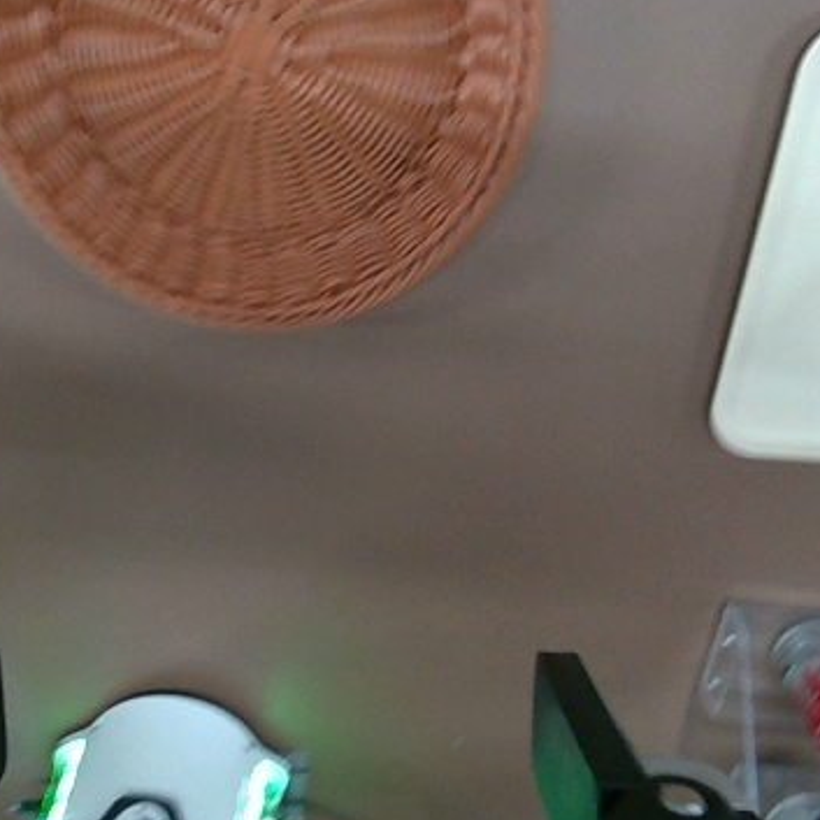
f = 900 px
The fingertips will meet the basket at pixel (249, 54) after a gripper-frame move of 36 mm left, 169 mm up and 351 mm forward.
